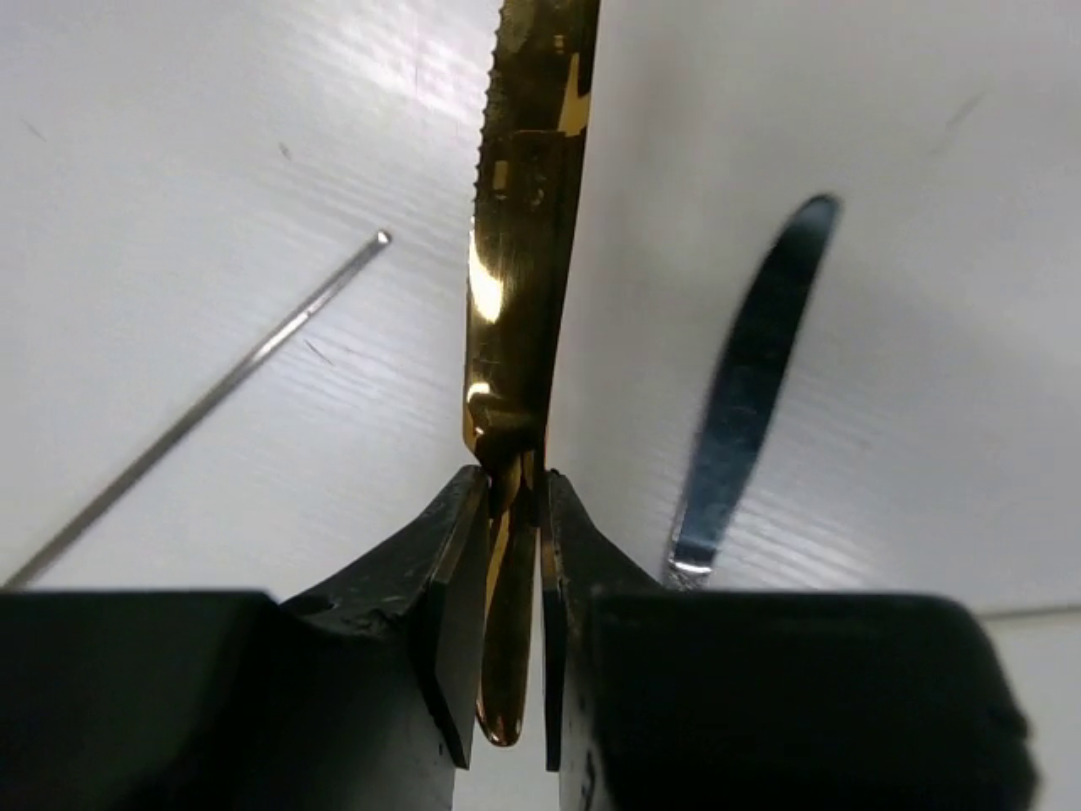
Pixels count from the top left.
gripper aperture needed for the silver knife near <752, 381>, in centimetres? 1.9 cm.
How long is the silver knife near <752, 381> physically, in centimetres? 12.2 cm.
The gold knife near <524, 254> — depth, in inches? 4.7 in.
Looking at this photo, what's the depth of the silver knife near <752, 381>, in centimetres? 19.1 cm.
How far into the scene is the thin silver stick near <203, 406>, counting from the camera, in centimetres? 20.9 cm.
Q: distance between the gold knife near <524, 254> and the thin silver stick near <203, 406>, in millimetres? 139 mm.
